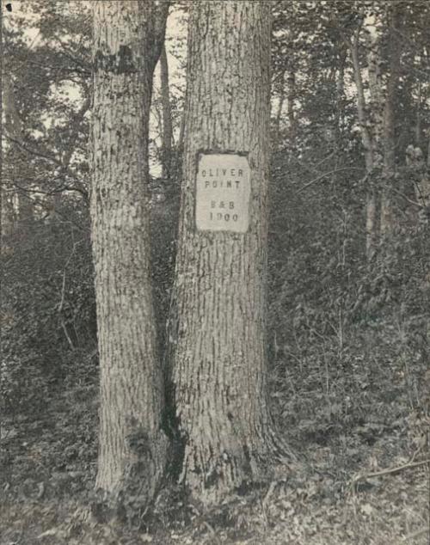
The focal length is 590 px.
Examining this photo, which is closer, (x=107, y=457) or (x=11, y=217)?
(x=107, y=457)

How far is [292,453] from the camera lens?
4.39 meters

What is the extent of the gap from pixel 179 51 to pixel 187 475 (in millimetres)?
13248

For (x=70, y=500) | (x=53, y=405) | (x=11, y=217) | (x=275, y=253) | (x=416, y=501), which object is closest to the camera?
(x=416, y=501)

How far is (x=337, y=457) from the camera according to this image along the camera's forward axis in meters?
4.57

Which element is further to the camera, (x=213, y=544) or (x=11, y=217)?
(x=11, y=217)

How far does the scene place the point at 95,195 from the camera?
4289mm

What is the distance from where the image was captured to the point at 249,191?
4094 mm

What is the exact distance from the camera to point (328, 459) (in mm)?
4555

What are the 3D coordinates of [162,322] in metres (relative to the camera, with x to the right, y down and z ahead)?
(-0.63, 0.60, 7.02)

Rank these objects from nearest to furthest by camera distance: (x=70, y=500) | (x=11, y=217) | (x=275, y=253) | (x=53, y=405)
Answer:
(x=70, y=500) < (x=53, y=405) < (x=275, y=253) < (x=11, y=217)

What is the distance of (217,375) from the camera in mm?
4086

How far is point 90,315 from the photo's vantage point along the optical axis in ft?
28.9

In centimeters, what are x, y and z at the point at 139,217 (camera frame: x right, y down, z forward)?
(-55, -40, 431)

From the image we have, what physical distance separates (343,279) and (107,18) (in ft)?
16.2

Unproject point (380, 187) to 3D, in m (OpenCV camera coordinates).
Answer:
(2.35, -1.20, 8.35)

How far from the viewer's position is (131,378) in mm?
4238

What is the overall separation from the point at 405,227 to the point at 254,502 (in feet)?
15.9

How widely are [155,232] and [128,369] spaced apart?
17.6 feet

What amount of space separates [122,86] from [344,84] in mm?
10259

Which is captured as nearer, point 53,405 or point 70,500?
point 70,500

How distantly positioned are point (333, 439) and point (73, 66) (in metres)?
9.13

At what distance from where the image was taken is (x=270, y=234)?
31.2ft
